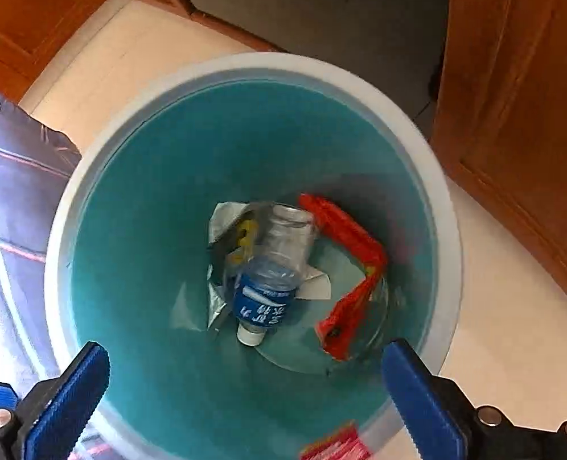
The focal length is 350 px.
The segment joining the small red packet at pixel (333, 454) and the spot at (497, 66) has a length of 310 millimetres.
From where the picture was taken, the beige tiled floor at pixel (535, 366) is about 424 millimetres away.
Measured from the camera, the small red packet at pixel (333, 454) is 125 millimetres away.
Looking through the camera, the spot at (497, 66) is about 237 millimetres away.
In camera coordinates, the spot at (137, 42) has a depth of 815 millimetres.
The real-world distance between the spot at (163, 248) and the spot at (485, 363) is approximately 490 millimetres.
